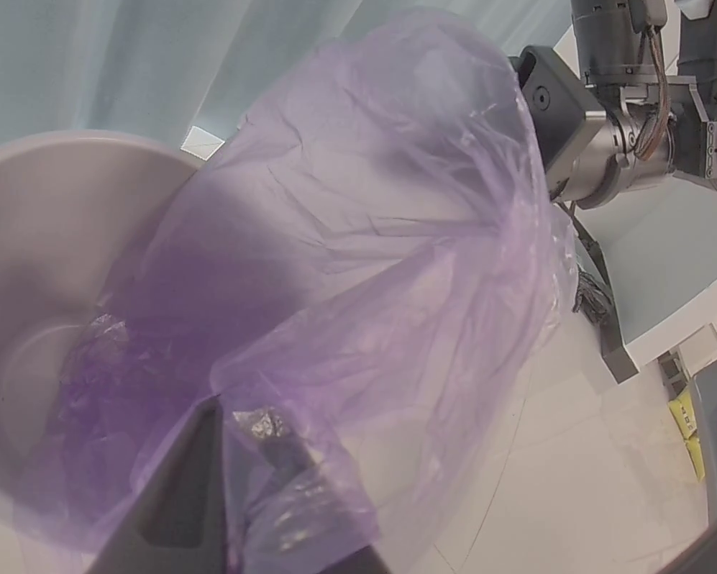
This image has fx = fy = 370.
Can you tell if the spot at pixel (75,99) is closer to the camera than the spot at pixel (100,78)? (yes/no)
yes
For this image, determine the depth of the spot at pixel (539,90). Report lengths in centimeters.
16.4 cm
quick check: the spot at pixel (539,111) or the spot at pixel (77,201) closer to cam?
the spot at pixel (539,111)
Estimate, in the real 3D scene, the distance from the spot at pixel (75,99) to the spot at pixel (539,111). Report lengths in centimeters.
37.1 cm
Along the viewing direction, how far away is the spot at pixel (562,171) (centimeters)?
18.5 cm
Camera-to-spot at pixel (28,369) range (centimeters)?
26.1 cm
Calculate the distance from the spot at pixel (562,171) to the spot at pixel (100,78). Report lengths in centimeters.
44.1 cm
